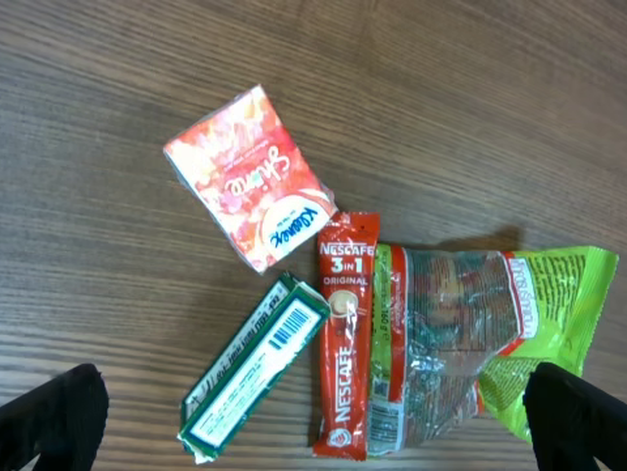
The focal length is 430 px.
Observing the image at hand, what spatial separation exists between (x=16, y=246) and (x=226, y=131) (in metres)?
0.111

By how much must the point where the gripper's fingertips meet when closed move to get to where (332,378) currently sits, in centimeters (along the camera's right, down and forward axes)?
(1.1, 5.0, 15.4)

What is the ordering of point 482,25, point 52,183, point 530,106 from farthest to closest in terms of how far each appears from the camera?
point 530,106 → point 482,25 → point 52,183

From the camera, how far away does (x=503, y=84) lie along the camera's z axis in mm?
262

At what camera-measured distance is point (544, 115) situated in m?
0.276

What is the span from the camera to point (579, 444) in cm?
7.7

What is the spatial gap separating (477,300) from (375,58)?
14.8 centimetres

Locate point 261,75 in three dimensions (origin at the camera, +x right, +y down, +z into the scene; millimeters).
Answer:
(-26, -81, 216)

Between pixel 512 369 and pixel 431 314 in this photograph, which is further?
pixel 512 369

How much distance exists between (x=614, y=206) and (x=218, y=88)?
0.295 metres

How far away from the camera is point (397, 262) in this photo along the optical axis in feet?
0.795

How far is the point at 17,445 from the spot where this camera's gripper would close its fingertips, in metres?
0.055

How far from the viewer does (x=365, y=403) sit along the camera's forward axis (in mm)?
254

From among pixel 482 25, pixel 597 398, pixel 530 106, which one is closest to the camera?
pixel 597 398

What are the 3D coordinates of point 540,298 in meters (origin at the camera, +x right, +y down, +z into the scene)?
(0.135, 0.038, 0.250)

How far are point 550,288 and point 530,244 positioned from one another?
4.8 cm

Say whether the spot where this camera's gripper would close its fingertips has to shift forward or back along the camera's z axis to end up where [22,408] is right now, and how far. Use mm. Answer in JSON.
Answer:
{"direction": "back", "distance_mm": 23}

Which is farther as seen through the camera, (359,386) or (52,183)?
(359,386)

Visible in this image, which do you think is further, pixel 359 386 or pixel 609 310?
pixel 609 310

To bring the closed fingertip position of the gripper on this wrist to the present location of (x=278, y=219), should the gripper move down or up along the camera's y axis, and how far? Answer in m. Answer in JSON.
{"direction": "up", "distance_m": 0.042}

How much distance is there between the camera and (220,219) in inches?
7.60

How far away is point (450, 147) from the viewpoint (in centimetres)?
25.8

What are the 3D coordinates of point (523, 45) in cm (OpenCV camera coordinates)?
(13.1, -11.9, 26.1)

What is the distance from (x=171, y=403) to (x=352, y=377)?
10.3 centimetres

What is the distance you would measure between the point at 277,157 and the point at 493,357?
0.189m

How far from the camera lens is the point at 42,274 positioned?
0.201 metres

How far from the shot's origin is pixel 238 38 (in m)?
0.209
